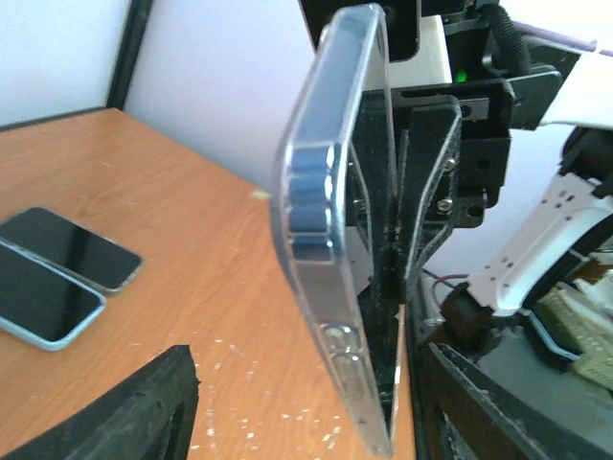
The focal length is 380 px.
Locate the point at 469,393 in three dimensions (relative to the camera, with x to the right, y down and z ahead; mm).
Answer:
(31, 30, 69)

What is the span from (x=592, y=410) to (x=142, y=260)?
0.868 metres

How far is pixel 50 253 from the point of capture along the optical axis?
408 mm

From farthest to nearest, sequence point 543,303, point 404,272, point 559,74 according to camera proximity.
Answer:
point 543,303, point 559,74, point 404,272

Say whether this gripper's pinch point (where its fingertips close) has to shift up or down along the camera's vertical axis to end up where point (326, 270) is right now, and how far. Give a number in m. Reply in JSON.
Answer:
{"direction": "up", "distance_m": 0.029}

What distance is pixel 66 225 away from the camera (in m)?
0.451

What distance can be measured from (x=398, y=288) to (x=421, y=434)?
438mm

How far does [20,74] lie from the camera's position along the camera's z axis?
573 mm

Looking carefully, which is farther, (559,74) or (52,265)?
(52,265)

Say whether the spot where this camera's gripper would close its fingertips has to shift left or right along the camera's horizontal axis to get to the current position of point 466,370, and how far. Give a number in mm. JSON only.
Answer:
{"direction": "right", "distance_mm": 32}

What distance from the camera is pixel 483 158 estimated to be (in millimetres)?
179

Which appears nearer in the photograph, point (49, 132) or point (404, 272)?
point (404, 272)

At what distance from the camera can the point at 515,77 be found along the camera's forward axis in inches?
9.09

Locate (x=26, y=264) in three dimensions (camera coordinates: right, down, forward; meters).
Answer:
(-0.286, 0.034, 0.383)

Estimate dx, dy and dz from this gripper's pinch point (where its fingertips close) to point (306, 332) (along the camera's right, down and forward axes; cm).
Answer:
(0.2, 10.6, 42.8)

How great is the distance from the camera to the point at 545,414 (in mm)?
639

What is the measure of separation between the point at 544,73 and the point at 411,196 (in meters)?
0.172

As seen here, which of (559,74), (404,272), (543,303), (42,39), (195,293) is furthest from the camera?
(543,303)

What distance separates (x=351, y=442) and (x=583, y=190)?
0.390 metres

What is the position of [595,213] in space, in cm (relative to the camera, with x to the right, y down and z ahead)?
(33.1, -2.0, 42.1)

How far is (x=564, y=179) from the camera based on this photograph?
17.48 inches

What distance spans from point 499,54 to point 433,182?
147 millimetres

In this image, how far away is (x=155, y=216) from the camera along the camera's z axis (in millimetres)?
568

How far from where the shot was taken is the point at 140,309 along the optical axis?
42.2cm

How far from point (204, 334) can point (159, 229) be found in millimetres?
192

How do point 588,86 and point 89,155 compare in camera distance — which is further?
point 89,155

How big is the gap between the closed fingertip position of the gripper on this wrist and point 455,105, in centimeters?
12.1
